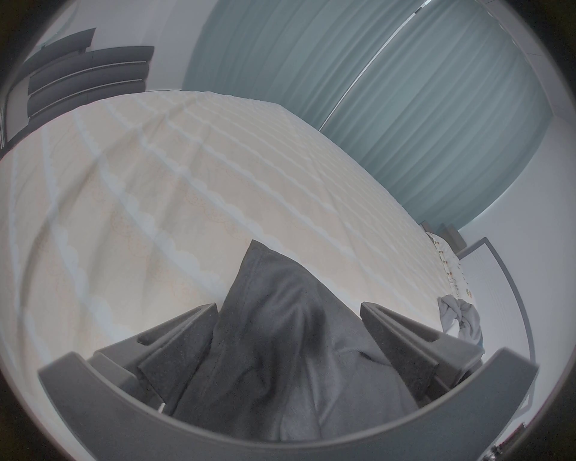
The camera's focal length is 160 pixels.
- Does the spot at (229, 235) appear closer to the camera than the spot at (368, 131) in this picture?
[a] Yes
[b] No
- [a]
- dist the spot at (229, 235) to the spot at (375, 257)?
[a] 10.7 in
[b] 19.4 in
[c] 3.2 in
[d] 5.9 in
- [a]
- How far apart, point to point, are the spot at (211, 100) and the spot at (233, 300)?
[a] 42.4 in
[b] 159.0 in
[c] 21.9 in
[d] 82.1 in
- [c]
